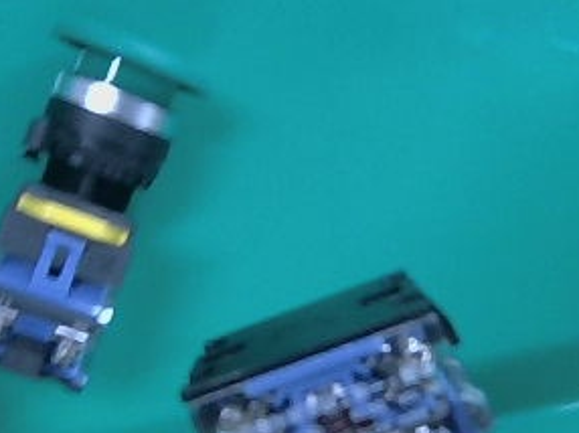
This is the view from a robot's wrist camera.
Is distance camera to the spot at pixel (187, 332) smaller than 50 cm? yep
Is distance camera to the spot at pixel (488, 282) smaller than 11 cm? nope
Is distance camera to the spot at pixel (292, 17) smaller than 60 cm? yep
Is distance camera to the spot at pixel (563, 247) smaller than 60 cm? yep
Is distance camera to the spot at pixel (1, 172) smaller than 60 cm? yep
